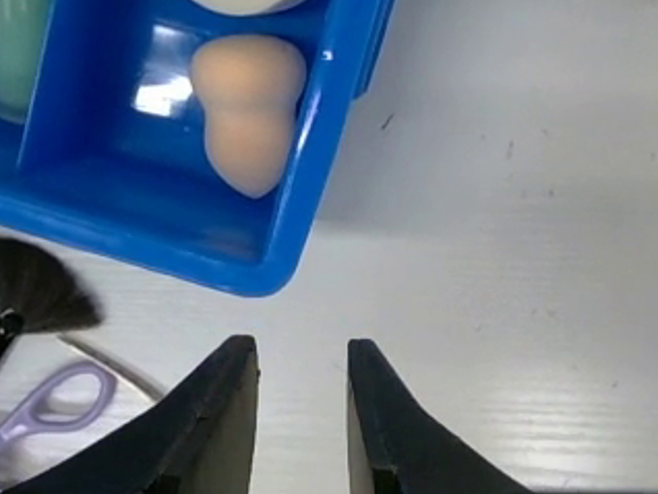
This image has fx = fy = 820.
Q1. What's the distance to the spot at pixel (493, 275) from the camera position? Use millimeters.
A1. 313 mm

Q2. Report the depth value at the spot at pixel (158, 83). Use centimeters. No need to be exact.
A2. 30 cm

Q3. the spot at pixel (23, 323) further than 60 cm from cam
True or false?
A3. false

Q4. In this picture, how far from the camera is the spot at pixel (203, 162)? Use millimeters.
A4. 305 mm

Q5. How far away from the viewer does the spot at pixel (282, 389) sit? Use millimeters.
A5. 328 mm

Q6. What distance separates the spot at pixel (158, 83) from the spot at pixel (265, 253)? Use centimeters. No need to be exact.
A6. 11 cm

